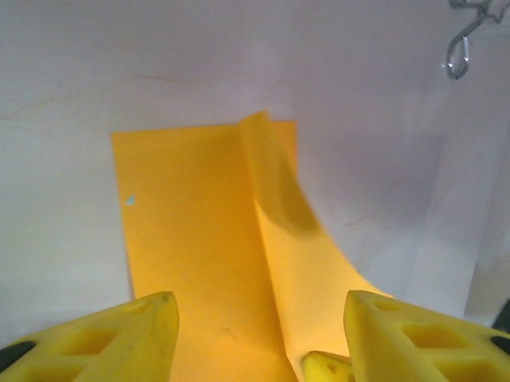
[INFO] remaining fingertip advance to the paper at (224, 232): 5.4 cm.
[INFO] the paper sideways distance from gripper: Left 1.6 cm.
